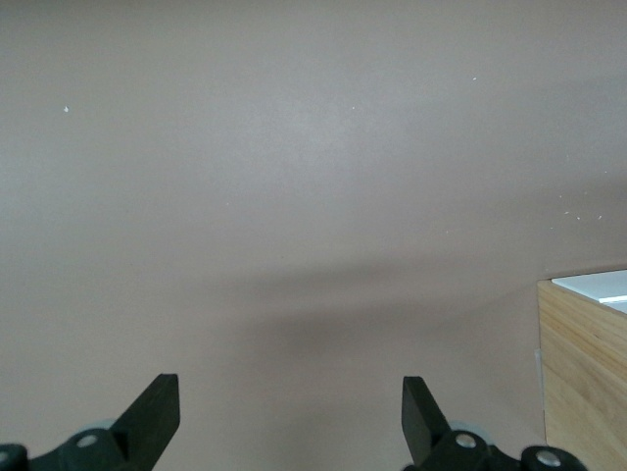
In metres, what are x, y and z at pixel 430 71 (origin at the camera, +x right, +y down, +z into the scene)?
(0.154, -0.228, 0.511)

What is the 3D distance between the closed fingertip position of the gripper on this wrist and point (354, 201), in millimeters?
398

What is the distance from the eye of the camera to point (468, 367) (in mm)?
572

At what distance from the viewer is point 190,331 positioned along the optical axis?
22.63 inches

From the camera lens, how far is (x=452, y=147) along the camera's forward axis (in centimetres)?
52.5

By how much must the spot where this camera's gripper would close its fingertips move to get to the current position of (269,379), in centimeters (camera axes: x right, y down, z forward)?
(-6.2, 15.2, 41.9)

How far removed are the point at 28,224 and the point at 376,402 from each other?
0.588m

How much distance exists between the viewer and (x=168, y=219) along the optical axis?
21.69 inches

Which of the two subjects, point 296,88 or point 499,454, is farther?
point 296,88

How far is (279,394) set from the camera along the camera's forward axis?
23.10 inches

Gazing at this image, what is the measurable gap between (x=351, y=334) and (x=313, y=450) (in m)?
0.203

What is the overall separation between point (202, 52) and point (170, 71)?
5.1 centimetres

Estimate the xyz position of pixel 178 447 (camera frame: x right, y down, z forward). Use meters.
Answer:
(-0.221, 0.333, 0.603)

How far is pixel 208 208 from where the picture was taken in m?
0.547

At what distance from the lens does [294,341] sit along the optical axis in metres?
0.574

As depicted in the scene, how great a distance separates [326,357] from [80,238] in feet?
1.337

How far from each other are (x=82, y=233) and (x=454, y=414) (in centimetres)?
62.6

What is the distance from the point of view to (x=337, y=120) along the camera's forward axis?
0.524 metres

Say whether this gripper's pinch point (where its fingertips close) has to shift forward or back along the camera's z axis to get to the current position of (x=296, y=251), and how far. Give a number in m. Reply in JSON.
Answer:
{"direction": "forward", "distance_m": 0.389}

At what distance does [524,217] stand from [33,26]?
0.732m

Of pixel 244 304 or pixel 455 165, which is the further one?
pixel 244 304

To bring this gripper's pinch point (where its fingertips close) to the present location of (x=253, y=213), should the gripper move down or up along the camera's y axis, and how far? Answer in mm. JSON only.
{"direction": "up", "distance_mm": 100}

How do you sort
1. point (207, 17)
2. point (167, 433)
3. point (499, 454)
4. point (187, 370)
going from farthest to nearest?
1. point (187, 370)
2. point (207, 17)
3. point (167, 433)
4. point (499, 454)

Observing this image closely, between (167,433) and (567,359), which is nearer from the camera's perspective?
(167,433)

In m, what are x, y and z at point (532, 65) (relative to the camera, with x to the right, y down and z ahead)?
(0.291, -0.235, 0.507)

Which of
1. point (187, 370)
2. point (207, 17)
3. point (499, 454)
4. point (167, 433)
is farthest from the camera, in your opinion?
point (187, 370)

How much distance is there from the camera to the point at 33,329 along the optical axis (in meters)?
0.582
